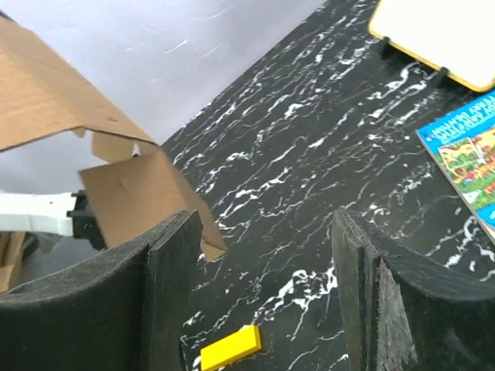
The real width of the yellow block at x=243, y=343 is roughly 3 centimetres.
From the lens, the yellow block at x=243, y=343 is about 49 centimetres away.
